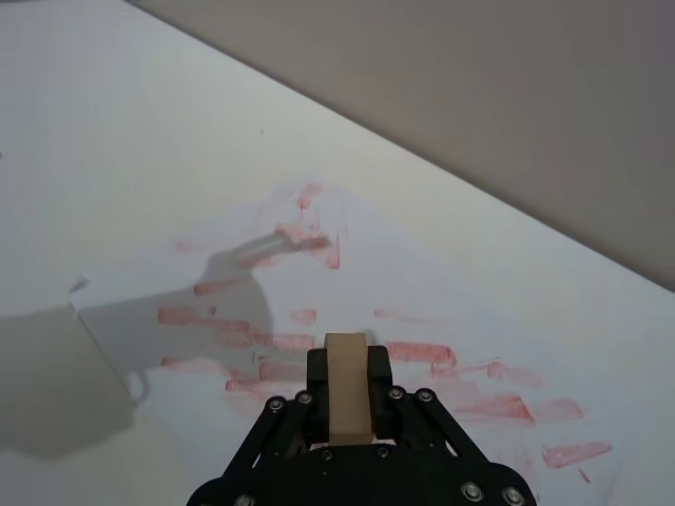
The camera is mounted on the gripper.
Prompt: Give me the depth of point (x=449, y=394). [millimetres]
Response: 244 mm

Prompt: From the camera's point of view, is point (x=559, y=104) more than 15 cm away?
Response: Yes

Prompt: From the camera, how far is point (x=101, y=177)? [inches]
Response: 14.3 in

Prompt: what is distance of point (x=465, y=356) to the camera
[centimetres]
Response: 26.1 cm

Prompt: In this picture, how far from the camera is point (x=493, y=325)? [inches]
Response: 10.9 in

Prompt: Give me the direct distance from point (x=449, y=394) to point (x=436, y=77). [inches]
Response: 11.1 in

